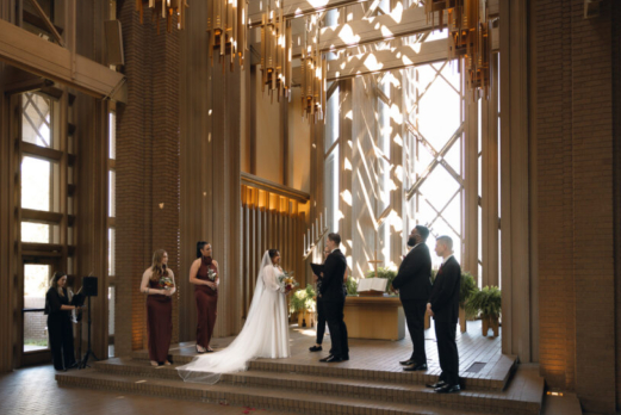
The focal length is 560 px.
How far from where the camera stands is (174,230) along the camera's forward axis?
32.6 feet

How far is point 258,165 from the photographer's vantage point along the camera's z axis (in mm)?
14829

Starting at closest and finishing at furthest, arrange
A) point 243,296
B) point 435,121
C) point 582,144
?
point 582,144
point 243,296
point 435,121

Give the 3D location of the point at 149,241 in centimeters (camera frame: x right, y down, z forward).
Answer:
(-284, 60, 977)

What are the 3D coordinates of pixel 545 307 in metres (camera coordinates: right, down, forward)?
(3.05, 1.30, 7.44)

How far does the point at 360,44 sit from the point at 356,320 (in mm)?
6348

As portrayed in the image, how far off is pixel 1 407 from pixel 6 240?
11.9 ft

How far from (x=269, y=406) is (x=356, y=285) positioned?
5.20 meters

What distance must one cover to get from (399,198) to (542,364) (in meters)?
8.75

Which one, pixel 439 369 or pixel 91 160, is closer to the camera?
pixel 439 369

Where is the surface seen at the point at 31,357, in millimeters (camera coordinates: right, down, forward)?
(-5187, 2783, 10172)

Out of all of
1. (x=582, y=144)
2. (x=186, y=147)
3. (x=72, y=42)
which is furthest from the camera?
(x=186, y=147)

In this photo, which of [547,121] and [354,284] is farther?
[354,284]

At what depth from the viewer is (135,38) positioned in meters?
9.82

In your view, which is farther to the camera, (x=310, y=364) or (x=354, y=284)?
(x=354, y=284)

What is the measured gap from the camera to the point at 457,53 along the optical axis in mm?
9816

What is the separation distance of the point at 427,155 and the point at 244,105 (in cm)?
540

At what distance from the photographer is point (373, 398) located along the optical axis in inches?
270

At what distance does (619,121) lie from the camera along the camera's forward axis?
7.01 meters

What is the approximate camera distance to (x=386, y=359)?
822 cm

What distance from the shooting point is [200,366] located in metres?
8.11

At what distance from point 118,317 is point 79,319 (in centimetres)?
103

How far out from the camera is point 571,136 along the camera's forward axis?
7.32 m
